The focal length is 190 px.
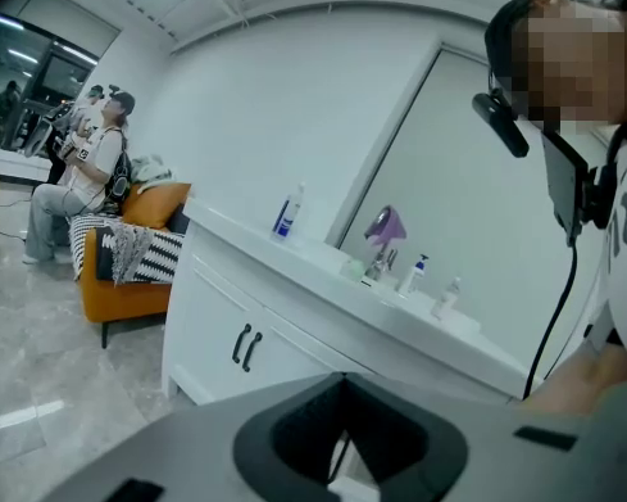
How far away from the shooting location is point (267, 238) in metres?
0.409

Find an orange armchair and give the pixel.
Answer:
(148, 200)

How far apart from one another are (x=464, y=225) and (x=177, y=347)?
1.326 metres

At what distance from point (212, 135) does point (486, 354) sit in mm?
1838

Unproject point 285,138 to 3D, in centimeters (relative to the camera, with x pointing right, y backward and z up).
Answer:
(-16.9, -104.3, 63.3)

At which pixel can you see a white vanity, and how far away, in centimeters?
[213, 324], 49.1 centimeters

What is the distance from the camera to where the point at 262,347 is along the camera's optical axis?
1.402 feet

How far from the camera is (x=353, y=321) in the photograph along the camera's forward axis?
0.348m

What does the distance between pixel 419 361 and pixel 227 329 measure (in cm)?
46.5

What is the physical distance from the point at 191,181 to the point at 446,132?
168.5cm

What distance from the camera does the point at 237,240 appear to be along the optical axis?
42.7 centimetres

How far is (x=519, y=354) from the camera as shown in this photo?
58.8 cm

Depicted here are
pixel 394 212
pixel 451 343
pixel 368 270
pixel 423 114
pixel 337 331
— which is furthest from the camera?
pixel 423 114

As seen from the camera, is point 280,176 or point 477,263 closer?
point 477,263

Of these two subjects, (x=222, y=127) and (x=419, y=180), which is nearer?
(x=419, y=180)

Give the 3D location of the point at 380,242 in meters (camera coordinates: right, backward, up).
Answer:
(0.223, -0.627, 0.034)

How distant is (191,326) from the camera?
0.528 meters

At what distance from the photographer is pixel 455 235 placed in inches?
31.83

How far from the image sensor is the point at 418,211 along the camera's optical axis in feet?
2.928
